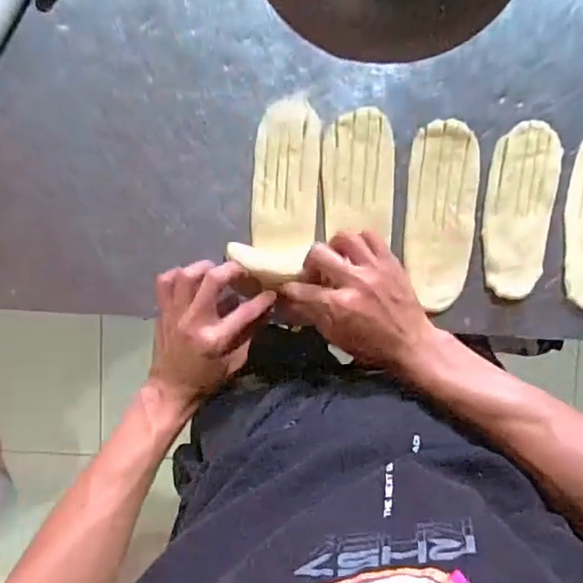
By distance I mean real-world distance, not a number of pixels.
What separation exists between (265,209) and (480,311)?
0.230m

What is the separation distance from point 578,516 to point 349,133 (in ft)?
1.180

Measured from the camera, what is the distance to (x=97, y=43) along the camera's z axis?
517mm

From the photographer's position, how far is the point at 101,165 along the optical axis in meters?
0.520

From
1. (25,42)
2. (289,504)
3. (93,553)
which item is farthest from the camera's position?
(25,42)

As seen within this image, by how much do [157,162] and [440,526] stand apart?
40.2cm

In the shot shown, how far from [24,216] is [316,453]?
0.364 metres

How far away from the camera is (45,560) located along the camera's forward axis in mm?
369

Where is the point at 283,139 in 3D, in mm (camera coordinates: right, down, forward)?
(-8, -140, 512)

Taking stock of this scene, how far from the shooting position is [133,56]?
20.40 inches

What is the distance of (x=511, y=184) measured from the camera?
520 millimetres

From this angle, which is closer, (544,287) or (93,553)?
(93,553)

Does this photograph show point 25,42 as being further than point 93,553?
Yes

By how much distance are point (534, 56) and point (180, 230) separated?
364 mm

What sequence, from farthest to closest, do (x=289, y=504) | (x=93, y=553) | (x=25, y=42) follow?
(x=25, y=42) → (x=93, y=553) → (x=289, y=504)

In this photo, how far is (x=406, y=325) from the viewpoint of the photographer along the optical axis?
0.456 metres

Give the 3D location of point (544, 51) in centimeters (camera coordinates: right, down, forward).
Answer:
(23.2, -22.0, 52.5)

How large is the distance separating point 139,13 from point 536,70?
37.2 centimetres

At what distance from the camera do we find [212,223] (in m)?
0.521

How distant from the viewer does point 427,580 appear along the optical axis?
0.231 meters

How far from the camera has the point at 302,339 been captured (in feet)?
1.752

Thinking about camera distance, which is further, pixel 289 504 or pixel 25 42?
pixel 25 42

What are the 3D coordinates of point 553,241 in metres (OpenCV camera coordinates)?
(0.244, -0.046, 0.522)
